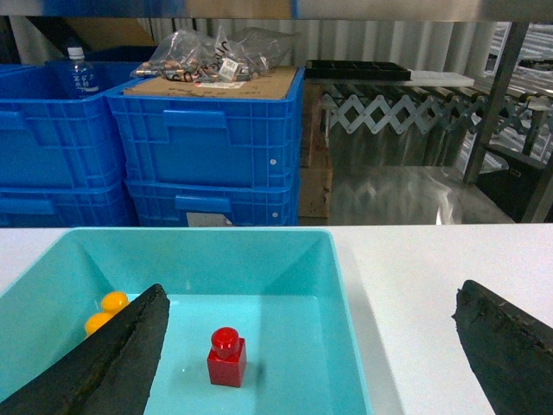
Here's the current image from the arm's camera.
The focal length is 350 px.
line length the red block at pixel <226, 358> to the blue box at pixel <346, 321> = 12.1 cm
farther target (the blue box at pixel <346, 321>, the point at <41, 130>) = The point at <41, 130>
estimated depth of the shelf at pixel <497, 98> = 119.7 cm
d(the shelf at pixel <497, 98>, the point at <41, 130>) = 133.2 cm
